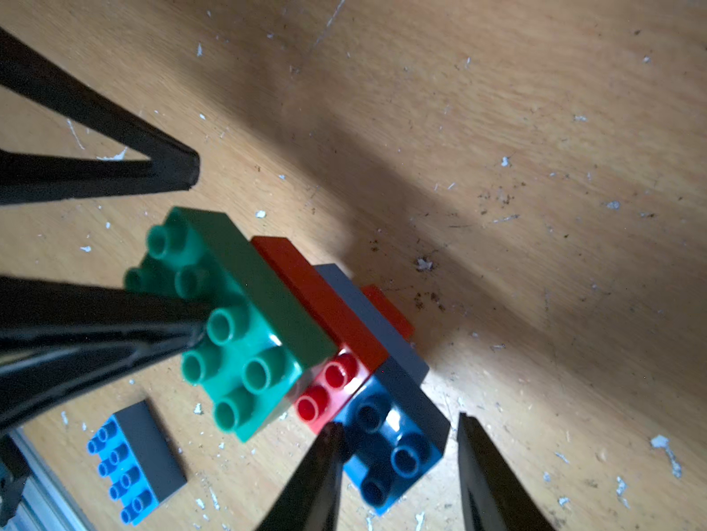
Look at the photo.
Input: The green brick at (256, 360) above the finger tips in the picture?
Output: Yes.
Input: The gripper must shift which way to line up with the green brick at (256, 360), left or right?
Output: Should be left.
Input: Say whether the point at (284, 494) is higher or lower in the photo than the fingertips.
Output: In the photo, the point at (284, 494) appears lower than the fingertips.
